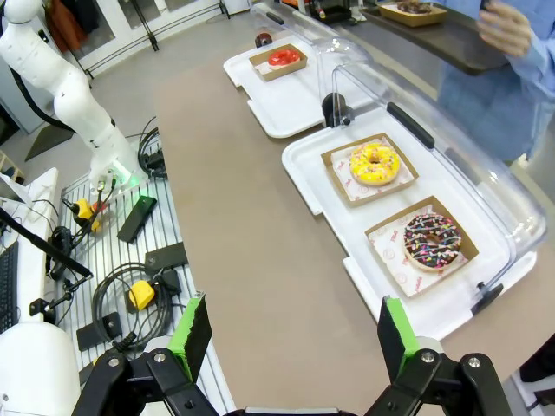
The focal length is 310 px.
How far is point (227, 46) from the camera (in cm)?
276.7
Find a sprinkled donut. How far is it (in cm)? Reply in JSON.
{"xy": [432, 237], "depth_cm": 43.6}
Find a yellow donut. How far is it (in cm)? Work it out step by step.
Position in the image: (375, 162)
Edge pixels: (349, 164), (399, 164)
Span in the image = 399 − 349 = 50 px
True span ≈ 9.2 cm
Depth = focal length × true span / span in the image = 310 × 9.2 / 50 = 57.0 cm
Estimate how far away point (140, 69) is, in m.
2.997
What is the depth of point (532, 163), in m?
1.417
